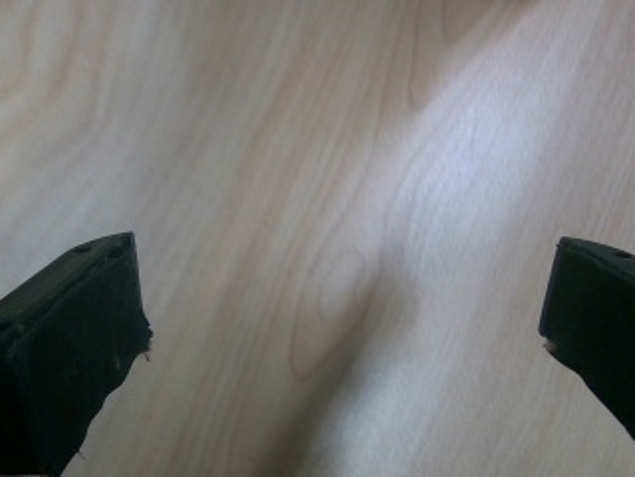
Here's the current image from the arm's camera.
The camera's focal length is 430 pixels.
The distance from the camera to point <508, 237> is 14.8cm.
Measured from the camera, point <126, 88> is 13.8cm away.
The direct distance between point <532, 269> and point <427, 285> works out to 3.7cm.
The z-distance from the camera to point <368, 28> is 15.0cm.
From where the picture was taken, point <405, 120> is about 14.8cm away.
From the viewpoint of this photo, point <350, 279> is 14.0cm away.
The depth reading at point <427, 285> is 14.3cm.
